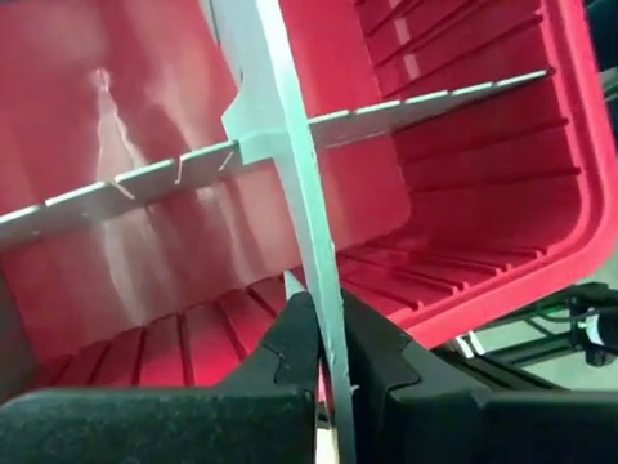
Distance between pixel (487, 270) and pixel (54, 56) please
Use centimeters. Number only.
35.8

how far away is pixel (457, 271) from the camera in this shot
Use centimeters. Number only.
28.2

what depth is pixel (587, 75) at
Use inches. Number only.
9.9

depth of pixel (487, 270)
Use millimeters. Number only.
270

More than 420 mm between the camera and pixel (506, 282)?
no

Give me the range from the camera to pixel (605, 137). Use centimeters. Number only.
26.0

